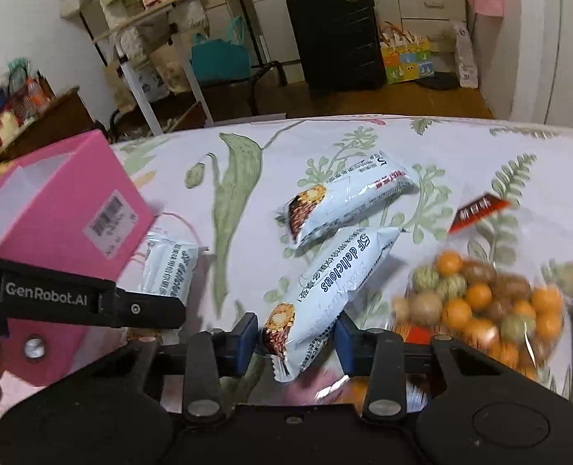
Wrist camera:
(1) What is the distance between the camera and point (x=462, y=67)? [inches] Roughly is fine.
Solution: 46in.
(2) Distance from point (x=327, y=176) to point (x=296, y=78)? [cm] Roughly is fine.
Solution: 150cm.
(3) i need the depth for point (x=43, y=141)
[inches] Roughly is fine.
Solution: 37in.
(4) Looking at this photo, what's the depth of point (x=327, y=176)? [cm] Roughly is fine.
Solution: 26cm.
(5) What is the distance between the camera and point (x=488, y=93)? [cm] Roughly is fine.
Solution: 106cm.
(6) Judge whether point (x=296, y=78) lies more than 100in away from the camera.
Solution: No.
